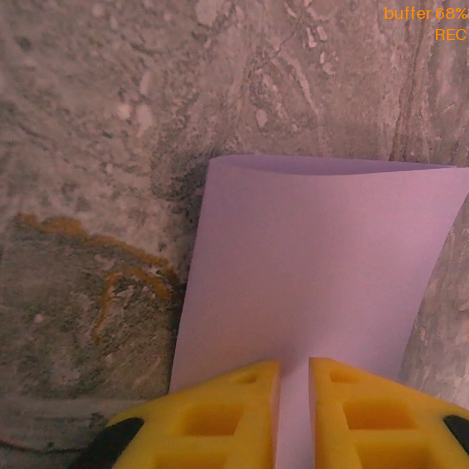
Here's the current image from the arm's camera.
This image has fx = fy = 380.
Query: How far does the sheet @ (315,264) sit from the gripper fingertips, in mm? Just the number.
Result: 29
